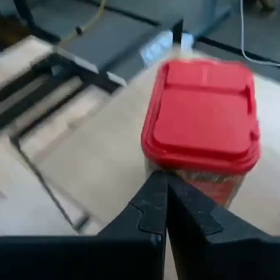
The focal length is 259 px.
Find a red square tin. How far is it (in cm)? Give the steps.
Pixel: (200, 124)
Edge pixels: (147, 113), (259, 142)
Size in pixels = √((259 - 147)² + (142 - 113)²) = 116 px
Actual size ≈ 5.0 cm
Depth = focal length × actual size / size in pixels = 259 × 5.0 / 116 = 11.2 cm
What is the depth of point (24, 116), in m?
0.435
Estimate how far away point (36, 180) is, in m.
0.356
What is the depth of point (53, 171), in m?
0.191
